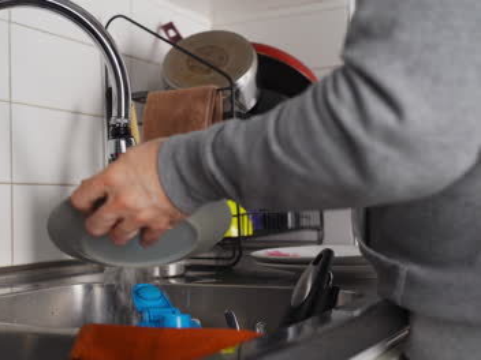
How far does the camera sit from the pot at pixel 222,59? I need it in m. Number only. Answer: 1.62
Tell me the width of the pot at pixel 222,59 in the real world. I need it in m. Number only. Answer: 0.15
